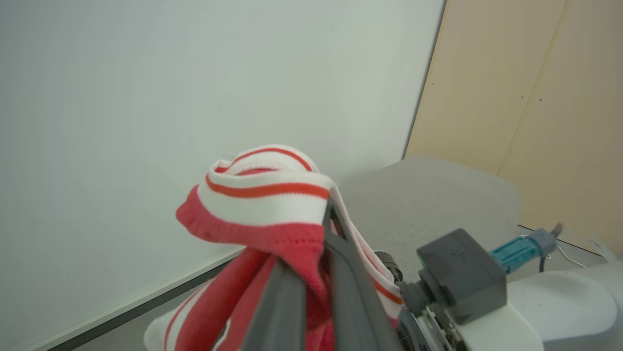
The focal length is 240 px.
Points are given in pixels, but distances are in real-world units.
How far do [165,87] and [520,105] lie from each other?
1579mm

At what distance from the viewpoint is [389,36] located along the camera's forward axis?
1099mm

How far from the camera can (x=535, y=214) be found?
126.0 cm

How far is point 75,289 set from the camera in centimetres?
53.7

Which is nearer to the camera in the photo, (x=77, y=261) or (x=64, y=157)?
(x=64, y=157)

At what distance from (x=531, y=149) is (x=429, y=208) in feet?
3.20

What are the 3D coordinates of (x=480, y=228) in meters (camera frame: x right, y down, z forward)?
(0.460, 0.116, 0.640)

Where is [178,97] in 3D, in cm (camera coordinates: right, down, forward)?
(-32.5, -21.8, 56.8)

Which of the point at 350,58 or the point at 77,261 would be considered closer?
the point at 77,261

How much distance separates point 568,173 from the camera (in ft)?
3.72

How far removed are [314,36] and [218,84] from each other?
39.2 cm

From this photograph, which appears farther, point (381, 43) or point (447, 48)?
point (447, 48)

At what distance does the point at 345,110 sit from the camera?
3.486 feet

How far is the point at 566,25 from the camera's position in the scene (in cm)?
96.8

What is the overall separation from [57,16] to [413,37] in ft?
4.72

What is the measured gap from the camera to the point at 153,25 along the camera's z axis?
0.48 m

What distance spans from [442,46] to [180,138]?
1486 mm

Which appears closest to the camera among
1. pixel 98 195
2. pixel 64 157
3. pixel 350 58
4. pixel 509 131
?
pixel 64 157

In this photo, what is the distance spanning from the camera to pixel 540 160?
119.7cm

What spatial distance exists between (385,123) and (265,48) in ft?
2.95

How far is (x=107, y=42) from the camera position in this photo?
1.437 ft

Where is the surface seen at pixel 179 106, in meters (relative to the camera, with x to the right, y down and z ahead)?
(-0.328, -0.198, 0.577)

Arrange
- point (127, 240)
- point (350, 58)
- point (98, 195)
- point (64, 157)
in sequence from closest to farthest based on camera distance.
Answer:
point (64, 157) < point (98, 195) < point (127, 240) < point (350, 58)
